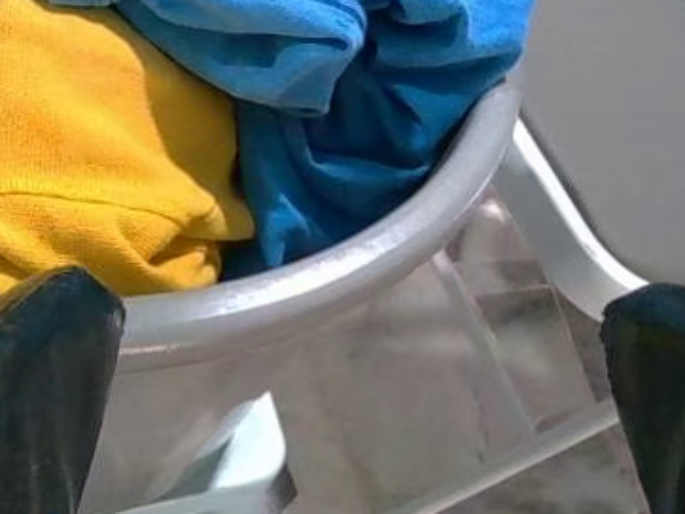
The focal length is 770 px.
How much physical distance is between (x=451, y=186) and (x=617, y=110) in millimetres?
416

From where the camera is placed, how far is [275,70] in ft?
0.724

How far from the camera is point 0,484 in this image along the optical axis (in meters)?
0.066

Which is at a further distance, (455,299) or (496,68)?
(455,299)

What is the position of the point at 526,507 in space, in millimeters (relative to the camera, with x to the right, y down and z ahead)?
(210, 287, 875)

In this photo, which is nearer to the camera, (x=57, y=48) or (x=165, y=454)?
(x=57, y=48)

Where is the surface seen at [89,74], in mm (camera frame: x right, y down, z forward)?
(-67, -48, 200)

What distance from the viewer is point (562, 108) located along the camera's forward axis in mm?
573

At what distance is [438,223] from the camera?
0.747 ft

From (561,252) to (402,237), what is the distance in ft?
1.068

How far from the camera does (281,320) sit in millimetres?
190

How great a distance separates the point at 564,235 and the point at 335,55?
332mm

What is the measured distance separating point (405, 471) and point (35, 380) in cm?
82.2

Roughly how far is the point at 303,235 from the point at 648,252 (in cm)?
33.1

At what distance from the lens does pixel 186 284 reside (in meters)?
0.218

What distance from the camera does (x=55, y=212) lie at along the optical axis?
18.4 centimetres

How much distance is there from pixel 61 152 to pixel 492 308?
2.862ft

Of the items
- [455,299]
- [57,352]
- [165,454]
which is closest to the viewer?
[57,352]

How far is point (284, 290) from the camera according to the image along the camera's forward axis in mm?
192

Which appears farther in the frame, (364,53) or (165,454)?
(165,454)

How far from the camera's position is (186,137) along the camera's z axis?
0.762 feet

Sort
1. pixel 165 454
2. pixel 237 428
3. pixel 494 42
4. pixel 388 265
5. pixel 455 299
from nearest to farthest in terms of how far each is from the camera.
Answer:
pixel 388 265
pixel 494 42
pixel 165 454
pixel 237 428
pixel 455 299

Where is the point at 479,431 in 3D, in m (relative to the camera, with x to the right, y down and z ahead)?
(0.161, 0.208, 0.909)
